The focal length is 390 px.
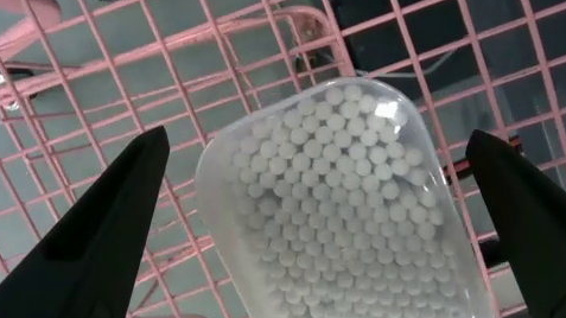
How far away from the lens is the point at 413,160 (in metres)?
0.10

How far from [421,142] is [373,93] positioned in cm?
1.8

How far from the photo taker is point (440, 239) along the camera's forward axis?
4.02 inches

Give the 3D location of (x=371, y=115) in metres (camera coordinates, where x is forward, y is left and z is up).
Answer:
(0.098, -0.023, 0.011)

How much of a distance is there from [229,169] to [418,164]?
4.9 centimetres

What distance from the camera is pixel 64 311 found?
0.07 meters

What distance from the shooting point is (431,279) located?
0.341 ft

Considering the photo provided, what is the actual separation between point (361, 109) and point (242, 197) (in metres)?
0.04

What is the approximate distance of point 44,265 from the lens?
3.05 inches

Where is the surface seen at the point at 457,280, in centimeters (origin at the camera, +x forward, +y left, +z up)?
(10.3, -4.7, -3.3)

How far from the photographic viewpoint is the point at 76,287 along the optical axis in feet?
0.24

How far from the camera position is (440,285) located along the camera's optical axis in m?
0.10

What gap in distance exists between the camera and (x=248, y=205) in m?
0.11

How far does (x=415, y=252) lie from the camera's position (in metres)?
0.10

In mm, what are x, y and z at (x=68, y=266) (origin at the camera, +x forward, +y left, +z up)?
(77, 43, -21)
